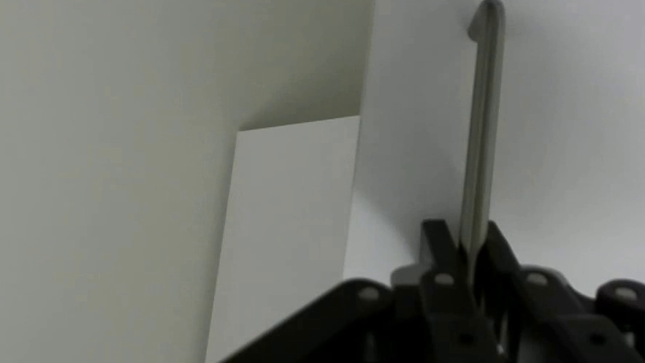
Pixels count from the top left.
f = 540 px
camera-to-point x=64, y=347 distance: 69.5 cm.
further back: point x=530, y=107 or point x=230, y=212: Point x=230, y=212.
point x=523, y=218 camera range: 19.7 cm.
depth order point x=193, y=226 vs point x=533, y=180 - farther: Point x=193, y=226.
point x=158, y=320 range from camera: 77.9 cm.
point x=193, y=226 to point x=530, y=107 straight line: 68.0 cm.
Euclidean point x=523, y=218–point x=230, y=212: 62.2 cm.
